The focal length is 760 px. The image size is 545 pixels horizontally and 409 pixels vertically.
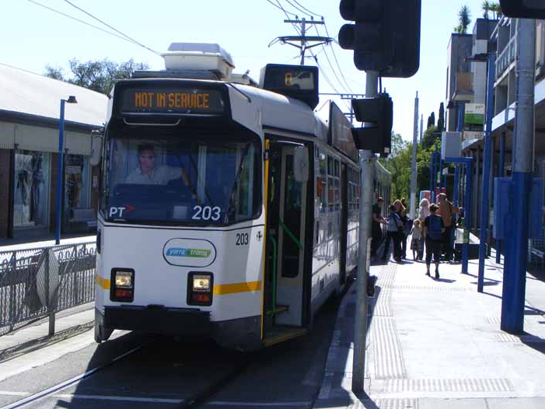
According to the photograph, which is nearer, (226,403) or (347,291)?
(226,403)

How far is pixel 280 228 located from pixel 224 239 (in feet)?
5.51

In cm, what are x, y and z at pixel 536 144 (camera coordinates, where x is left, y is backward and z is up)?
(-824, -2367, 188)

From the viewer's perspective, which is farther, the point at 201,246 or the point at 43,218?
the point at 43,218

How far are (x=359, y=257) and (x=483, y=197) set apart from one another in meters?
8.58

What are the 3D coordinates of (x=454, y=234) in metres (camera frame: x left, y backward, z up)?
(-5.47, -22.86, -0.90)

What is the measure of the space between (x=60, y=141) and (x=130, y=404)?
14.7 meters

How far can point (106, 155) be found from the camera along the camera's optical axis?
8.17 meters

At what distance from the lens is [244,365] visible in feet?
29.0

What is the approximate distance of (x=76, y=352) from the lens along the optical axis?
30.2 feet

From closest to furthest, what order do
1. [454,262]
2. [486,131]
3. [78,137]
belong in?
[486,131]
[454,262]
[78,137]

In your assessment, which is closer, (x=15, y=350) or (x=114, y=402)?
(x=114, y=402)

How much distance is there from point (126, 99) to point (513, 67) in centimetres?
2184

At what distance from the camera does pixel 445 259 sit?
21388mm

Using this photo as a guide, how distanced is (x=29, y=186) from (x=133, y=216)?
21080mm

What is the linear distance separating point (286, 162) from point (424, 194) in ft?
106

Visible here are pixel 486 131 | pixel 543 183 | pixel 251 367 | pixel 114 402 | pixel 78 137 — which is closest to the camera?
pixel 114 402

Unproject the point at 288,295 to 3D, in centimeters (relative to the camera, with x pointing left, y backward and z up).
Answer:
(-19, -927, -110)

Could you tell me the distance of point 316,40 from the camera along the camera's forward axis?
31.7 metres

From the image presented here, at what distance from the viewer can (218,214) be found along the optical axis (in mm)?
7828

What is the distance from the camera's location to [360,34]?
7.27 metres

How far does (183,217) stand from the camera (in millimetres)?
7848

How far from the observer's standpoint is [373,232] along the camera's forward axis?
22436 mm
